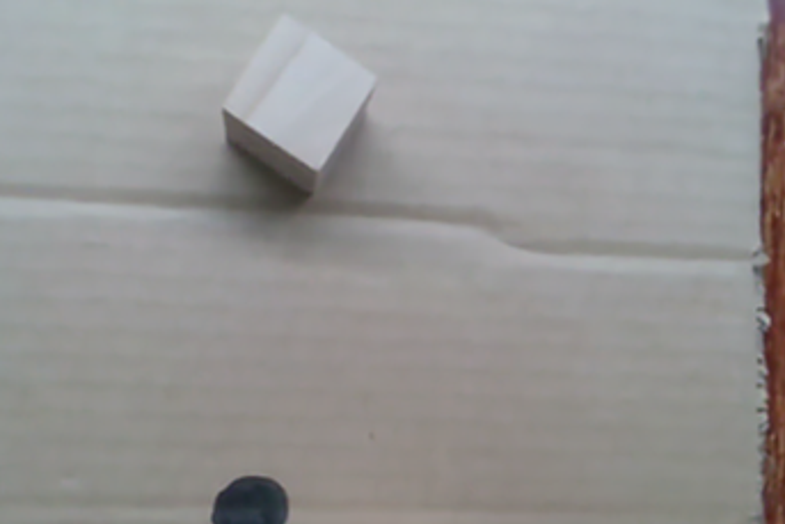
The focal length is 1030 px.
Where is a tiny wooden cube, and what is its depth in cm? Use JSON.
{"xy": [300, 92], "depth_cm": 27.1}
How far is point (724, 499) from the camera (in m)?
0.317
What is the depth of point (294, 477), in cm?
29.8
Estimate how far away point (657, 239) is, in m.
0.316
